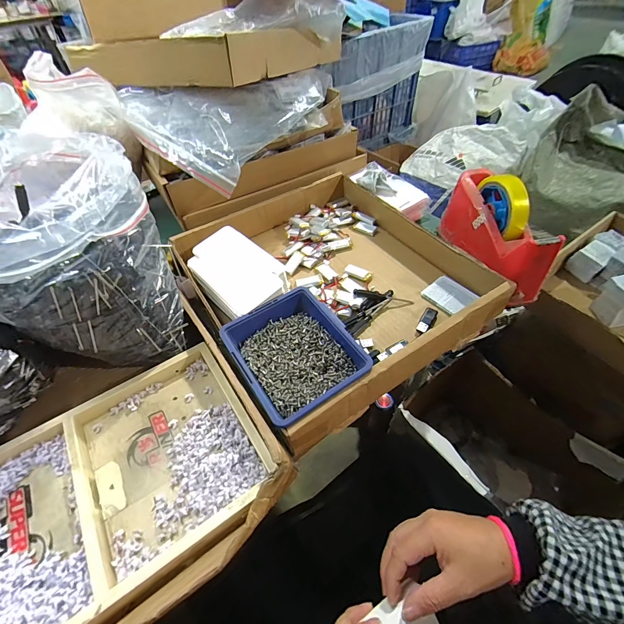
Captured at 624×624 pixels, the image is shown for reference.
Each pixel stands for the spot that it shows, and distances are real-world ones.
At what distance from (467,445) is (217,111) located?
1023 millimetres

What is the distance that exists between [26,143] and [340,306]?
0.41 m

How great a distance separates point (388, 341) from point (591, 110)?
1202mm

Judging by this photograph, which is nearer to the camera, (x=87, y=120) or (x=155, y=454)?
(x=155, y=454)

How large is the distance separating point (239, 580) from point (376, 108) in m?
1.74

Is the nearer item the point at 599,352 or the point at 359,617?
the point at 359,617

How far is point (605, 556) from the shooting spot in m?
0.28

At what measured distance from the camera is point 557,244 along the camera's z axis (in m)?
0.39

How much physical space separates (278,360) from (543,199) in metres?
1.16

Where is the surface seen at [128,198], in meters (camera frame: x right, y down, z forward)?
(-0.185, -0.115, 0.328)

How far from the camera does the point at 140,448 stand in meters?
0.35

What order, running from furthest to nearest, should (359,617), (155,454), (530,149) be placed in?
(530,149) > (155,454) > (359,617)

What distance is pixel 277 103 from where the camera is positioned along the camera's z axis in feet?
1.74

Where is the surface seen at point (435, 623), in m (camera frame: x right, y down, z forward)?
(0.115, 0.291, 0.304)

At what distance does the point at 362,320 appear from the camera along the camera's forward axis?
44.4 centimetres

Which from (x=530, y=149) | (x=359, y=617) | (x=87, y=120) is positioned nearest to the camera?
(x=359, y=617)

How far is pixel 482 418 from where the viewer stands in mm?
957

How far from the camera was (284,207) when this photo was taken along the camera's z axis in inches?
23.47

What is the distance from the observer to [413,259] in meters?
0.55

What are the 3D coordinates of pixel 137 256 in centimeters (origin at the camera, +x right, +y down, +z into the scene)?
(-19.1, -6.1, 35.6)

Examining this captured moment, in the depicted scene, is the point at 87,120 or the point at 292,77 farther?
the point at 292,77

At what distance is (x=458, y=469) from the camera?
26.54 inches

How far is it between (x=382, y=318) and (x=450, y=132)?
43.81 inches
